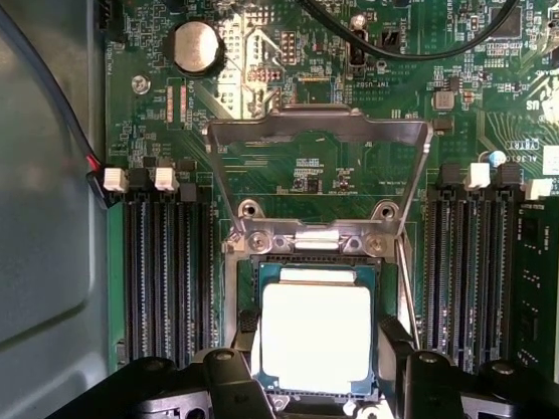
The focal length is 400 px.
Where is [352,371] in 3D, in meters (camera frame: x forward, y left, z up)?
(0.156, -0.029, -0.064)

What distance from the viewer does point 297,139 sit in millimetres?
163

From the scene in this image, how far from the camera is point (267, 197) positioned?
16.5cm

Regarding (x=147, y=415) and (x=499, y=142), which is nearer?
(x=147, y=415)

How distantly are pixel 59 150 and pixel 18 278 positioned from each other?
0.048 meters

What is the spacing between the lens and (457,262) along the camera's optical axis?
0.510 ft

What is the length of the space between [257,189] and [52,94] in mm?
82

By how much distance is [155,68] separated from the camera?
16.8 centimetres

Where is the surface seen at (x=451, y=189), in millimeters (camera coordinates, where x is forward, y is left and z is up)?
(144, -63, 7)

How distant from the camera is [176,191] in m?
0.153

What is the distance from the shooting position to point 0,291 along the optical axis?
0.119 meters

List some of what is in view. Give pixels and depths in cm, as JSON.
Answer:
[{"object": "cpu", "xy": [317, 333], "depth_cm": 15.6}, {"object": "socket", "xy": [307, 239], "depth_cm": 15.7}, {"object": "motherboard", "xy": [468, 136], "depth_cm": 15.5}]

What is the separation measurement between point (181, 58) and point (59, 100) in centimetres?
4.9

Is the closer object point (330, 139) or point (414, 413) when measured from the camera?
point (414, 413)

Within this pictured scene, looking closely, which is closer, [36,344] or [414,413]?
[414,413]

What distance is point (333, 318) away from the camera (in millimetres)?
155

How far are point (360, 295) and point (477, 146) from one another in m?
0.075

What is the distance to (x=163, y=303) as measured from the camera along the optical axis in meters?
0.169
